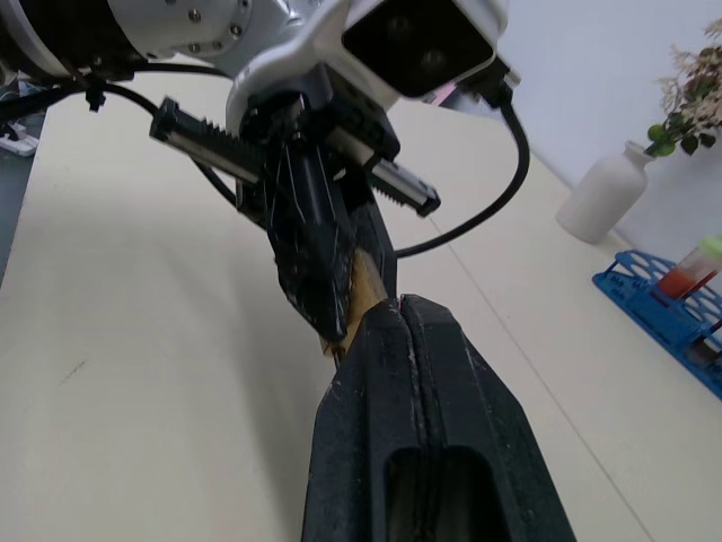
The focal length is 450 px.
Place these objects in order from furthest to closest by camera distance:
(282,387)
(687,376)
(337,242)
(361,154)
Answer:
1. (687,376)
2. (282,387)
3. (361,154)
4. (337,242)

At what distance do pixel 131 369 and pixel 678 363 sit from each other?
560 millimetres

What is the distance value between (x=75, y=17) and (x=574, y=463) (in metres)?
0.403

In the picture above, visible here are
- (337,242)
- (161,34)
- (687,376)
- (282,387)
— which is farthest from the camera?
(687,376)

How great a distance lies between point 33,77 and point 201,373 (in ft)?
0.588

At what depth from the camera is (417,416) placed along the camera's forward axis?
0.062 metres

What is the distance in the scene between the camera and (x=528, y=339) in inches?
16.09

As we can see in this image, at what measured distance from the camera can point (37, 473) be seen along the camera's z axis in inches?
7.90

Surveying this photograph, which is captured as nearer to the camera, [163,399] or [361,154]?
[361,154]

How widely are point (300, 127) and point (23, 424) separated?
201 millimetres

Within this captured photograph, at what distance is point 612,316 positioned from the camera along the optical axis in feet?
1.718

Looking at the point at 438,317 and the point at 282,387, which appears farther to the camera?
the point at 282,387

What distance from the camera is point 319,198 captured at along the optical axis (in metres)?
0.133

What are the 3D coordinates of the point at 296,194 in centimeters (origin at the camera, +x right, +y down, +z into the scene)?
(-1.9, -2.3, 13.5)

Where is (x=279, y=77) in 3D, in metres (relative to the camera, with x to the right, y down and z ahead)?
(-0.029, -0.070, 0.161)

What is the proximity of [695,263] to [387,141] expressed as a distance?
1.687 ft

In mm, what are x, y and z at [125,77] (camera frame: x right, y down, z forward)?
(-121, -100, 227)

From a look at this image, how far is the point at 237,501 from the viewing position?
222 mm

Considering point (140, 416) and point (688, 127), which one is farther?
point (688, 127)

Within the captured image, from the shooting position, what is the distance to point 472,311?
0.406 m

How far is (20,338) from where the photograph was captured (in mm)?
244

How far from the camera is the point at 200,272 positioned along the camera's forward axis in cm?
32.7

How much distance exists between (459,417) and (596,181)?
0.664 metres
